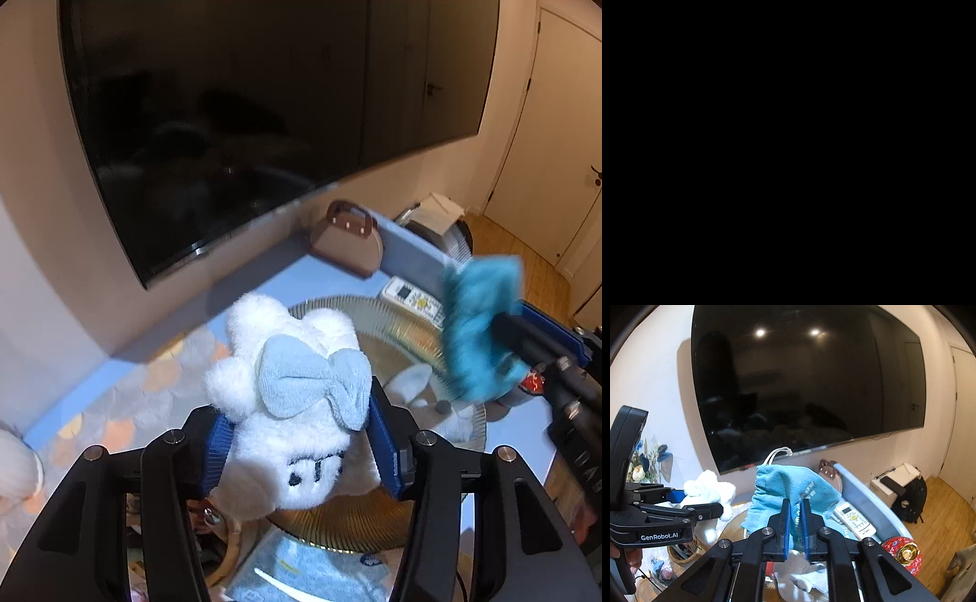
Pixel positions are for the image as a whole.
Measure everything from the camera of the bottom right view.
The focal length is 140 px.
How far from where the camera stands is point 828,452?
518mm

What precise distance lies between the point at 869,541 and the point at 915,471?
101.4 centimetres

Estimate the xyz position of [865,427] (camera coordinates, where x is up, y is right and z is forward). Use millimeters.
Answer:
(120, 217, 384)

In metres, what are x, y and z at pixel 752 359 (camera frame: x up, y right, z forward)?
(0.218, -0.085, 0.213)

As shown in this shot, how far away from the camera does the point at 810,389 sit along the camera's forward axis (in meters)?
0.28

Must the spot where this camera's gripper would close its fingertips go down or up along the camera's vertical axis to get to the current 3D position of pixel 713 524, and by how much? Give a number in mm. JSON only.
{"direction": "down", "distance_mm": 37}

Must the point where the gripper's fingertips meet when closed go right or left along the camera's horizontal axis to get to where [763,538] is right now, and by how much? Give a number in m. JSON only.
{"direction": "left", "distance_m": 0.019}

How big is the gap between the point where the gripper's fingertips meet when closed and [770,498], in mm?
26

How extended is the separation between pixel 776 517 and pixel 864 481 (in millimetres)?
711

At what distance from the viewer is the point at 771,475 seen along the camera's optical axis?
134 millimetres

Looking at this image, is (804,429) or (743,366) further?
(804,429)

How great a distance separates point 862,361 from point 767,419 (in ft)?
1.02

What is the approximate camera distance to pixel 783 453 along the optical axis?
337 mm

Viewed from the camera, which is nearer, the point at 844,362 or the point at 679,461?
the point at 844,362

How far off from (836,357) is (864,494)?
35.0 cm

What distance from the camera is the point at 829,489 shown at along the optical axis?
0.14 m

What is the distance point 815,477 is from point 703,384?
281 mm

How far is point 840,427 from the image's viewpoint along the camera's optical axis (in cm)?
35.6

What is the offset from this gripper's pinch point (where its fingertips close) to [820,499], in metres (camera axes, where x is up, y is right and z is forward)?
(0.004, 0.025, 0.009)

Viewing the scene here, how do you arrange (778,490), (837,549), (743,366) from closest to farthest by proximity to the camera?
(837,549)
(778,490)
(743,366)

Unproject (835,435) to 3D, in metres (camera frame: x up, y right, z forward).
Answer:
(0.084, 0.110, 0.363)

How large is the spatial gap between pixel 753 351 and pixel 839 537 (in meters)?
0.32

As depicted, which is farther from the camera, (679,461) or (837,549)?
(679,461)

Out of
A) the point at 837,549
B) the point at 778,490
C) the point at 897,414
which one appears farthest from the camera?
the point at 897,414

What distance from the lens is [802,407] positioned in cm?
30.0

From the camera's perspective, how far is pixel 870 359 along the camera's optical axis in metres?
0.28

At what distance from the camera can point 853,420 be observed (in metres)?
0.36
